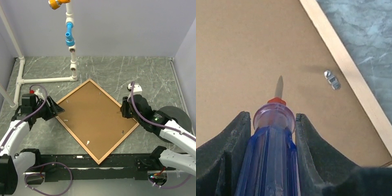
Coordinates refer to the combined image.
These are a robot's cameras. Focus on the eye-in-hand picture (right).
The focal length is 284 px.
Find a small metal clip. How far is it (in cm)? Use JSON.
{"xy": [332, 79], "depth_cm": 28.9}
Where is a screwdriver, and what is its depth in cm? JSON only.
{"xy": [270, 189], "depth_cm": 9.5}
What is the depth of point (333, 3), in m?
0.307
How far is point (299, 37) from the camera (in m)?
0.299
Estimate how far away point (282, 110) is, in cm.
14.6
